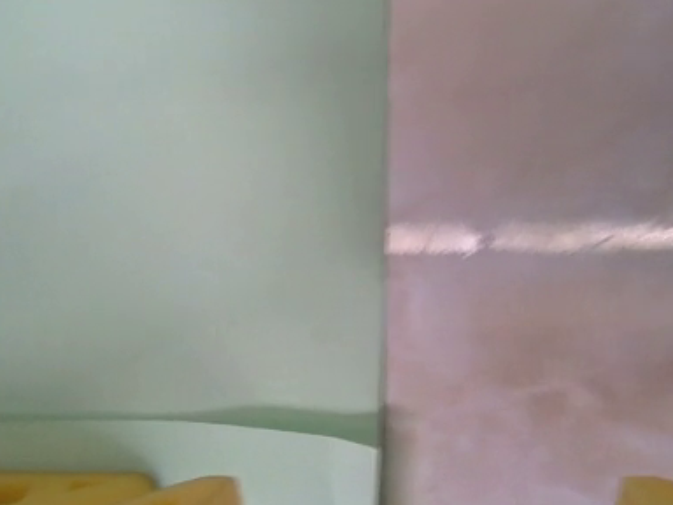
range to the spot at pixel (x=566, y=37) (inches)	4.6
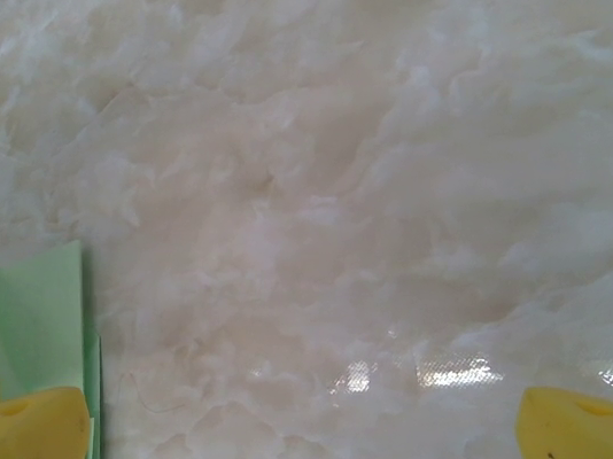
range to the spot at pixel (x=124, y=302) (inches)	9.4
